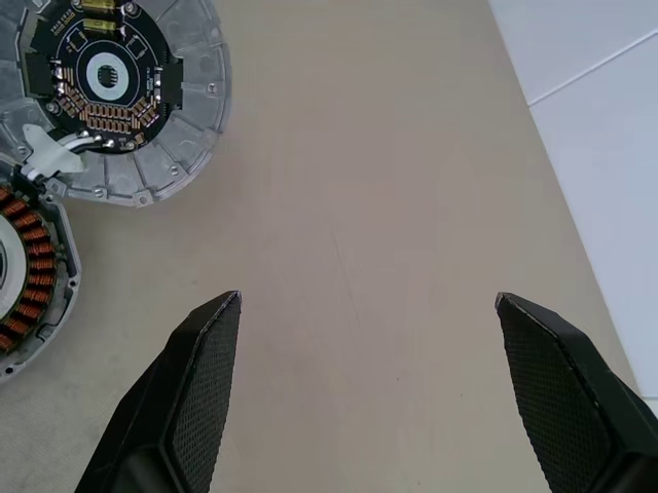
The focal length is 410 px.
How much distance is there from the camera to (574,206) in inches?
20.33

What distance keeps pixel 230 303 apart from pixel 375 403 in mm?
181

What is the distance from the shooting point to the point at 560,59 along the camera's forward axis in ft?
1.70

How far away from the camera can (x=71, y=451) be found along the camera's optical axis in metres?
0.16

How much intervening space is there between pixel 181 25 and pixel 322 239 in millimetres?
154

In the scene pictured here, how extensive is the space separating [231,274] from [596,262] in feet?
1.59

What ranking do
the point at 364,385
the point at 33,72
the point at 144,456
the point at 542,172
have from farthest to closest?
1. the point at 542,172
2. the point at 364,385
3. the point at 33,72
4. the point at 144,456

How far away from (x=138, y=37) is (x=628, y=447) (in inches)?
6.59

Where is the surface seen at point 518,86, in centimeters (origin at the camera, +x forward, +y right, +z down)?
(59.3, 28.7, -23.3)

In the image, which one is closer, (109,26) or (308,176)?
(109,26)

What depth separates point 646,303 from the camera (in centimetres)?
47.4

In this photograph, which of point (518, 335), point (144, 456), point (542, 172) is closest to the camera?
point (144, 456)

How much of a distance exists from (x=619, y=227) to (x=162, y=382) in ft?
1.87

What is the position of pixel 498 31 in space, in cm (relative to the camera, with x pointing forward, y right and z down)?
(59.3, 25.7, -31.5)

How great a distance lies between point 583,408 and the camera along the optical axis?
67 millimetres

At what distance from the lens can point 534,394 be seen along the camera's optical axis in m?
0.09

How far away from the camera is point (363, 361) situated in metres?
0.26

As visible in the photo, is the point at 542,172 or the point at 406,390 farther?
the point at 542,172

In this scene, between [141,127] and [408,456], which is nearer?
[141,127]

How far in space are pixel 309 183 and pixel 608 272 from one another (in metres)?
0.43

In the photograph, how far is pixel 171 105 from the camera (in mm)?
148

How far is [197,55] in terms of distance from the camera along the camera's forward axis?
14.5 centimetres

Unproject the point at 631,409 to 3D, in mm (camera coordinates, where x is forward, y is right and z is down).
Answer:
(64, 49, 26)
